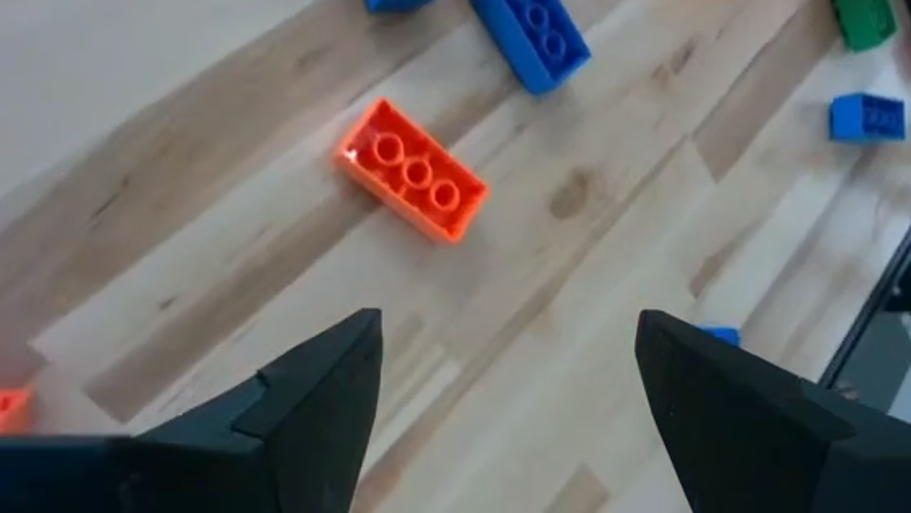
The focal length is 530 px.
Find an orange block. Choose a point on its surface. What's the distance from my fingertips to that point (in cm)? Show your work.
Where the fingertips would meet: pixel (521, 336), depth: about 11.0 cm
Orange block: pixel (391, 155), depth: about 22.7 cm
Forward = object depth - fingertip depth = 22.7 - 11.0 = 11.7 cm
Right of the fingertips: about -4.5 cm
Down from the fingertips: about -5.7 cm
Total distance = sqrt(forward^2 + right^2 + down^2) = sqrt(11.7^2 + (-4.5)^2 + (-5.7)^2) = 13.8 cm
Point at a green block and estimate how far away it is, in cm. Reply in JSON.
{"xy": [861, 2], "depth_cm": 39.6}
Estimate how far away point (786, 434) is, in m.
0.066
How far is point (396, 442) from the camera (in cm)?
24.4
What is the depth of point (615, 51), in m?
0.308
